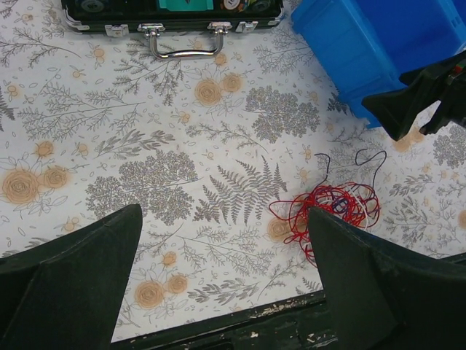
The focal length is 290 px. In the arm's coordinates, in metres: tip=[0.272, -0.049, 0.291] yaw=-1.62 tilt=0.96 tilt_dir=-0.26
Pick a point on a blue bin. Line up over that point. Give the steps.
Blue bin: pixel (366, 41)
Where the gripper would land: (172, 199)
Offset right in the picture ≈ 0.233 m
Offset up in the picture ≈ 0.206 m
Picture right, in the arm's axes = (cos(yaw), sin(yaw)) = (cos(-1.62), sin(-1.62)) = (-0.049, -0.999)
Picture up, in the arm's axes = (-sin(yaw), cos(yaw)) = (0.999, -0.049)
Move = offset right · picture right + offset up · picture up = 0.233 · (-0.049, -0.999) + 0.206 · (0.999, -0.049) = (0.194, -0.243) m
New position = tip + move = (0.272, -0.049) + (0.194, -0.243) = (0.466, -0.292) m
Length of the move = √(0.194² + (-0.243)²) = 0.311 m
Lined up to begin with (within 0.02 m)? 0.311 ≥ 0.02, so no
